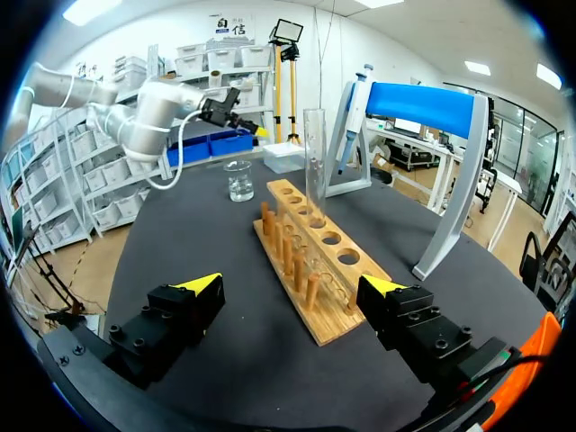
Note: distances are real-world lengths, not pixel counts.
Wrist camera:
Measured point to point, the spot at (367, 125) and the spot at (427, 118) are 2.08 m apart.
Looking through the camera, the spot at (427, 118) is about 0.20 m away.
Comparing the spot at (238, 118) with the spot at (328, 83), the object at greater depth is the spot at (328, 83).
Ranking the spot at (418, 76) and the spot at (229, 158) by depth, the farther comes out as the spot at (418, 76).
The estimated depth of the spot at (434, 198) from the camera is 1.44 m.
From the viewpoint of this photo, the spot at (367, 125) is 1.96 m away.
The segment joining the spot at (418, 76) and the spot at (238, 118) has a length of 4.68 m.
